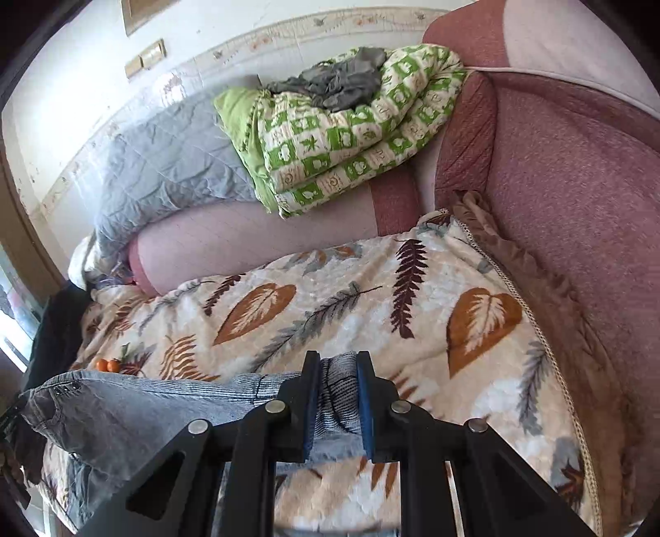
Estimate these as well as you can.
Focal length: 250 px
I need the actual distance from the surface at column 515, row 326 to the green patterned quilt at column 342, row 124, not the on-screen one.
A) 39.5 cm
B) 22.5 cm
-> A
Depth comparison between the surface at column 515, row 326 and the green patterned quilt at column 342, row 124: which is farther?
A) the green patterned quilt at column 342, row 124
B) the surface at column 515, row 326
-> A
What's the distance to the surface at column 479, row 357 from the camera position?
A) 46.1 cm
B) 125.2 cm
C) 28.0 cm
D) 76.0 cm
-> C
